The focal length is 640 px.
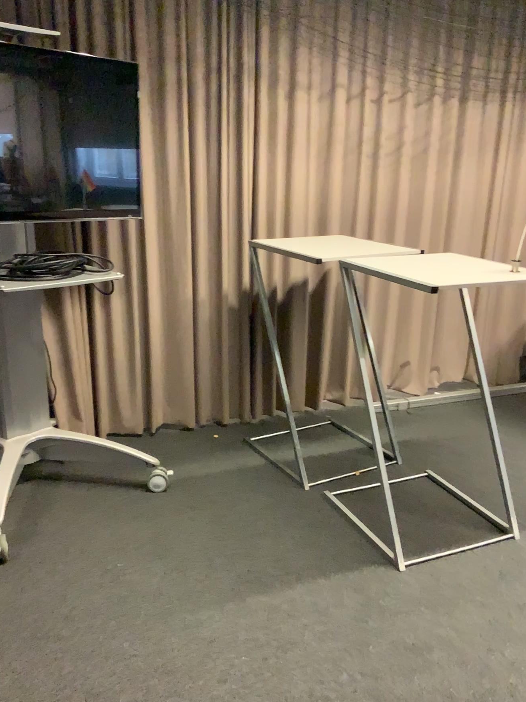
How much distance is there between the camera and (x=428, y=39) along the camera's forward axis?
11.5 feet

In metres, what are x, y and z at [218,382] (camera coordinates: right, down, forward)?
(-0.25, 0.18, 3.61)

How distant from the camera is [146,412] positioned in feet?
11.5

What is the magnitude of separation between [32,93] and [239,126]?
3.67 ft

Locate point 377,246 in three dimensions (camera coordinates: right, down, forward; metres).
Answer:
(0.48, -0.44, 2.68)

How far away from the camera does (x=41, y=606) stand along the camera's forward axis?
7.13ft

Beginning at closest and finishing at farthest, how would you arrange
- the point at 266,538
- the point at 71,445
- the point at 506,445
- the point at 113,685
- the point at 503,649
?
1. the point at 113,685
2. the point at 503,649
3. the point at 266,538
4. the point at 71,445
5. the point at 506,445

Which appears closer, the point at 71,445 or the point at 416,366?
the point at 71,445

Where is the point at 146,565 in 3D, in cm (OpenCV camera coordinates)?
(-44, 81, 242)

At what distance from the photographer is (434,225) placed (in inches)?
152

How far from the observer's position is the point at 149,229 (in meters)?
3.21

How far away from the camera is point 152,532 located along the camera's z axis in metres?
2.63

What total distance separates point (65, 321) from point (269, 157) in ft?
4.44

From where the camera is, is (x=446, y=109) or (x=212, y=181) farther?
(x=446, y=109)

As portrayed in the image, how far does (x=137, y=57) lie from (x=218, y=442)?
1952 mm

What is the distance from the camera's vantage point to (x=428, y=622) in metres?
2.16

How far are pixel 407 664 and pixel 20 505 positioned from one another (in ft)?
5.69

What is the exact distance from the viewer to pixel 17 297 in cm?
265

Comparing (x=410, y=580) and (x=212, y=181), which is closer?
(x=410, y=580)

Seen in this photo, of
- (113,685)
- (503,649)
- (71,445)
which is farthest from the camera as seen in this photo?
(71,445)

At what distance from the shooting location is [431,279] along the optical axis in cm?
234

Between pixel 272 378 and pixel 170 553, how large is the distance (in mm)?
1459

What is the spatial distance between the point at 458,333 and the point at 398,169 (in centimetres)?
120
